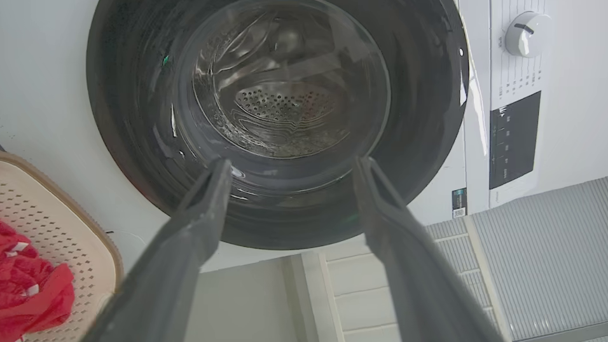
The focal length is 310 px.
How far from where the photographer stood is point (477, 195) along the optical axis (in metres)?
0.558

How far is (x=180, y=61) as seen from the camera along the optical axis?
417 mm

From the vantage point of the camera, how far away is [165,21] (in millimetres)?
361

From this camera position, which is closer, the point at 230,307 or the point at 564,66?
the point at 564,66

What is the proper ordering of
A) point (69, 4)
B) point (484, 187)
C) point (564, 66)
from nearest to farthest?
point (69, 4) → point (564, 66) → point (484, 187)

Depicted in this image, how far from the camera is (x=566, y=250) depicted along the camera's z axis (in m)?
1.586

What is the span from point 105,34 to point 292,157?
32.5 centimetres

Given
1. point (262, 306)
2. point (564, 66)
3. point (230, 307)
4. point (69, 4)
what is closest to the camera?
point (69, 4)

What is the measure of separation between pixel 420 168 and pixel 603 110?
348 mm

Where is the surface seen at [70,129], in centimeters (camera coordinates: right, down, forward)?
(-35.7, -6.2, 46.0)

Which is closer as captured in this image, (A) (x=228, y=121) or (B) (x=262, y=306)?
(A) (x=228, y=121)

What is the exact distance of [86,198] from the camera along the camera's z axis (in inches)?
21.14

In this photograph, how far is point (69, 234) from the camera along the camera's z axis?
48.7 cm

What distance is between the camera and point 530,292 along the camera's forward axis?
5.545 feet

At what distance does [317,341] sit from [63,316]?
1.711m

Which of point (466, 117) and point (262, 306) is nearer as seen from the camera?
point (466, 117)

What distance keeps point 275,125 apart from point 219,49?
0.149m

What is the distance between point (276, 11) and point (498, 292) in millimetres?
1941

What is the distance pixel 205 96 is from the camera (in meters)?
0.479

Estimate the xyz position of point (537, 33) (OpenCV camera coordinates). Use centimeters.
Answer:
(30.8, -18.2, 39.8)

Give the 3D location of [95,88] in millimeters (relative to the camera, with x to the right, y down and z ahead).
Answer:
(-272, -106, 390)

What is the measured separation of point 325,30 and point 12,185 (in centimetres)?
47.9

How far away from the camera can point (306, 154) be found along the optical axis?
1.791 feet
